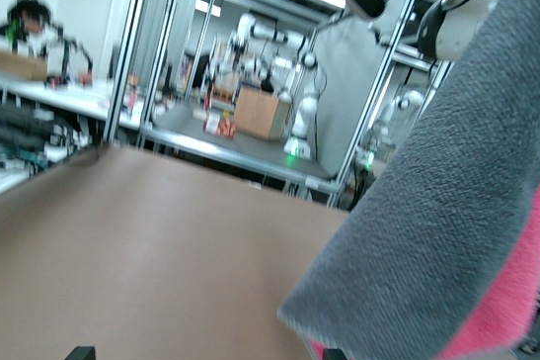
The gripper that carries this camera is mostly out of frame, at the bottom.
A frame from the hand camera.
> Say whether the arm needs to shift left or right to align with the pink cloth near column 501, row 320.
right
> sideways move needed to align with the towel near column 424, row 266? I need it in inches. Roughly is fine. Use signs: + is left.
-4
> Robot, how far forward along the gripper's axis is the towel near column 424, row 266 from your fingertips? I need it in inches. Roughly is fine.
1
